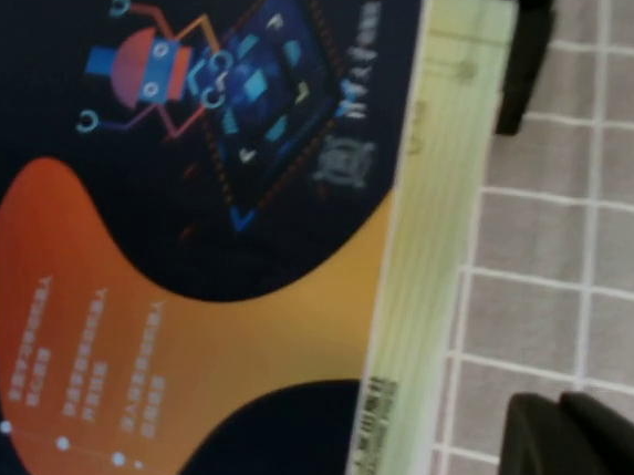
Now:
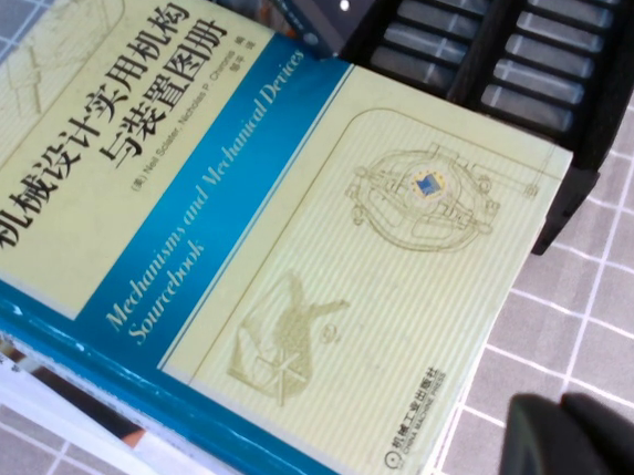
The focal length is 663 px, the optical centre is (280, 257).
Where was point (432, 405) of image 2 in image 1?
[386, 436]
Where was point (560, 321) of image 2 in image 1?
[560, 216]
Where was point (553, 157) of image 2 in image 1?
[488, 15]
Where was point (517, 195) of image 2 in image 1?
[447, 83]
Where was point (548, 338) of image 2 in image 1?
[547, 243]
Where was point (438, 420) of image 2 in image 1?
[401, 454]
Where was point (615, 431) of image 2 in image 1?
on the gripper
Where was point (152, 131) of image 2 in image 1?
out of view
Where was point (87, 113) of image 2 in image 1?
out of view
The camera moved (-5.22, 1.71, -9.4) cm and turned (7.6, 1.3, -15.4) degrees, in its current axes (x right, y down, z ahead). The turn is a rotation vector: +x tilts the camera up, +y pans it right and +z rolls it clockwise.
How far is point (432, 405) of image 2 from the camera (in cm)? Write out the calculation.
Match in image 1: (386, 436)
Lens distortion: small
Corrected for the turn = (386, 436) rotated by (-7.6, -1.3, 15.4) degrees = (310, 554)
Parallax in y = 554 − 405 = 149 px
Pixels from centre = 554 − 257 = 297 px
Depth = (focal length × move down − pixels from centre × move ahead) ÷ parallax = (663 × 1.71 − 297 × (-9.4)) ÷ 149 = (1133.73 − (-2791.8)) ÷ 149 = 3925.53 ÷ 149 = 26.3 cm
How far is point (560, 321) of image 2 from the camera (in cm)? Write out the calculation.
Match in image 1: (560, 216)
Lens distortion: small
Corrected for the turn = (560, 216) rotated by (-7.6, -1.3, 15.4) degrees = (534, 377)
Parallax in y = 377 − 321 = 56 px
Pixels from centre = 377 − 257 = 120 px
Depth = (focal length × move down − pixels from centre × move ahead) ÷ parallax = (663 × 1.71 − 120 × (-9.4)) ÷ 56 = (1133.73 − (-1128)) ÷ 56 = 2261.73 ÷ 56 = 40.4 cm
